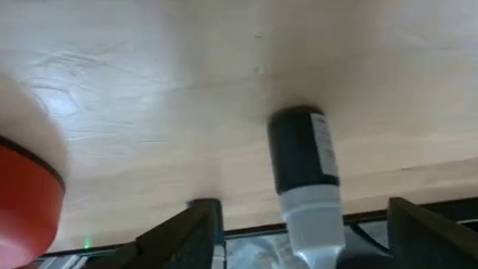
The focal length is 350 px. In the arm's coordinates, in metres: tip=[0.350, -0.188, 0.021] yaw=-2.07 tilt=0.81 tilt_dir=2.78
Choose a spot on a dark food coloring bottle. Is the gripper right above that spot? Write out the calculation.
Dark food coloring bottle: pixel (300, 164)
Going straight down, the gripper lands at: (275, 135)
Gap right in the picture: about 0.002 m
Gap up in the picture: about 0.018 m (as if seen from straight overhead; perspective puts the point's pixel below the landing spot)
Picture right, in the arm's axes = (cos(yaw), sin(yaw)) = (cos(-2.07), sin(-2.07)) = (-0.479, -0.878)
Picture up, in the arm's axes = (-sin(yaw), cos(yaw)) = (0.878, -0.479)
Move = gap right * picture right + gap up * picture up = 0.002 * (-0.479, -0.878) + 0.018 * (0.878, -0.479) = (0.015, -0.010) m
Goal = tip + move = (0.350, -0.188) + (0.015, -0.010) = (0.365, -0.198) m
Length of the move = sqrt(0.015^2 + (-0.010)^2) = 0.018 m
Lined up (within 0.02 m)? 0.018 < 0.02, so yes
